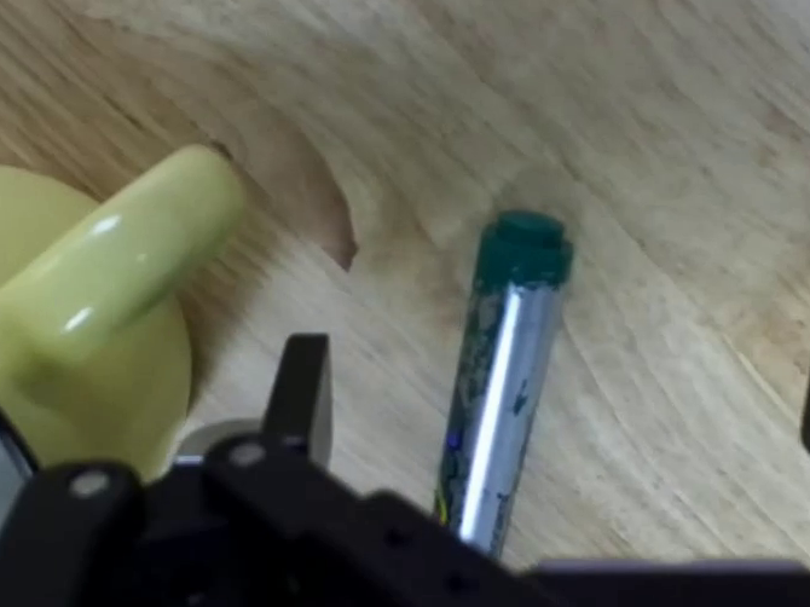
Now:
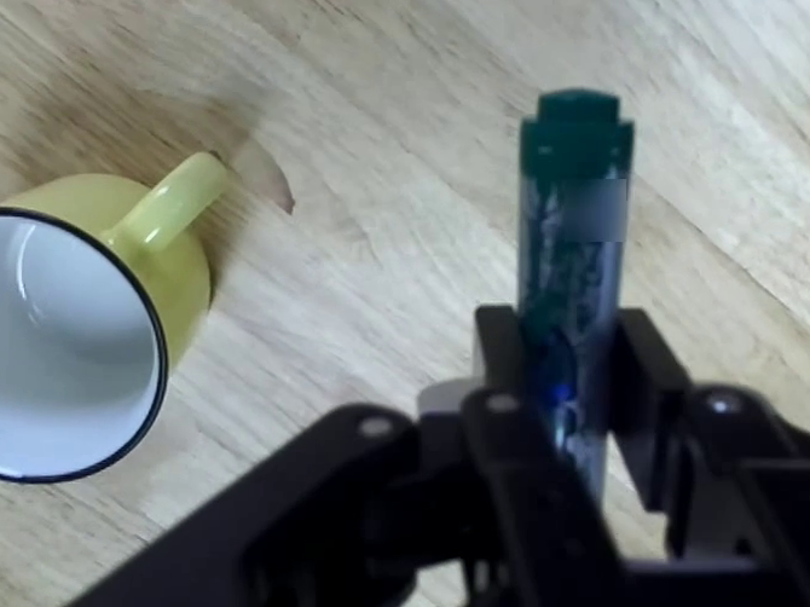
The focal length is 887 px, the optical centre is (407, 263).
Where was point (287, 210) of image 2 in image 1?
[341, 262]
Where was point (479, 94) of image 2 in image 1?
[722, 85]
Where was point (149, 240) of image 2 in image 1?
[66, 329]
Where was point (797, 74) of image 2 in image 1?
out of view
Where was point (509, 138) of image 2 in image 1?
[764, 170]
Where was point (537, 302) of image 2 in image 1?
moved
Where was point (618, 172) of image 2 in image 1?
moved
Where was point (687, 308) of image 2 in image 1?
out of view
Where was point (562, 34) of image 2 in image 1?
out of view
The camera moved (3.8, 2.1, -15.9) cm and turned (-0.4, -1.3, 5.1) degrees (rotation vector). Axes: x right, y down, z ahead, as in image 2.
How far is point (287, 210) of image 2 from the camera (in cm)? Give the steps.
Match in image 1: (341, 262)
Lens distortion: small
Without the rotation = (341, 262) rotated by (0.4, 1.3, -5.1) degrees = (361, 261)
Shift in x = 361 - 287 = 74 px
Pixels from centre = 361 - 407 = -46 px
Depth = (focal length * move right - pixels from centre * move ahead) / shift = (887 * 3.8 - (-46) * (-15.9)) / 74 = (3370.6 - 731.4) / 74 = 2639.2 / 74 = 35.7 cm
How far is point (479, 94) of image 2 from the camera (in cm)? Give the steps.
Match in image 1: (722, 85)
Lens distortion: small
Without the rotation = (722, 85) rotated by (0.4, 1.3, -5.1) degrees = (728, 49)
Shift in x = 728 - 479 = 249 px
Pixels from centre = 728 - 407 = 321 px
Depth = (focal length * move right - pixels from centre * move ahead) / shift = (887 * 3.8 - 321 * (-15.9)) / 249 = (3370.6 - (-5103.9)) / 249 = 8474.5 / 249 = 34.0 cm
